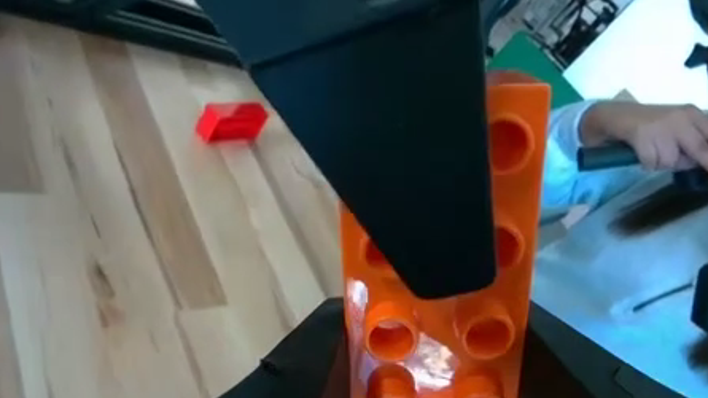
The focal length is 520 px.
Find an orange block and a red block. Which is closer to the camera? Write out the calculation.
Orange block: pixel (436, 349), depth ~ 8.9 cm
Red block: pixel (231, 121), depth ~ 47.9 cm
Compare the depths: 8.9 < 47.9
Closer to the camera: orange block
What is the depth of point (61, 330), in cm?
29.3
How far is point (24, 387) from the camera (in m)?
0.263
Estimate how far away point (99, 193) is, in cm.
36.9
